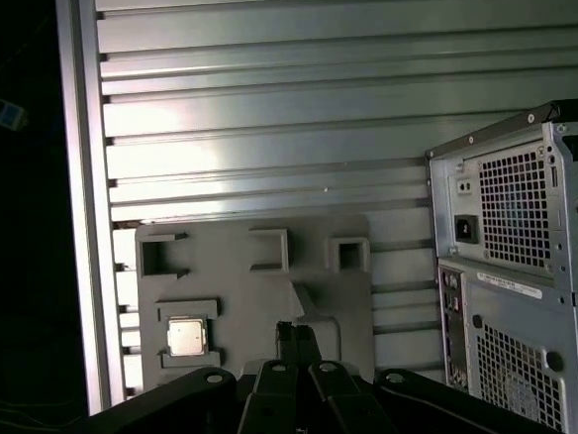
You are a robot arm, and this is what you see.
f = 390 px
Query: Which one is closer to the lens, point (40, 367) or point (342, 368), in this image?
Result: Should be point (342, 368).
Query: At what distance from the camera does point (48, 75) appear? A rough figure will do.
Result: Roughly 1159 millimetres.
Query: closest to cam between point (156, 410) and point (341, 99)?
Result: Point (156, 410) is the nearer one.
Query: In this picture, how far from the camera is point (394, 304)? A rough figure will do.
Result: About 379 millimetres.
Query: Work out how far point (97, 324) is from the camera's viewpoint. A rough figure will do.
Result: Roughly 367 millimetres from the viewpoint.
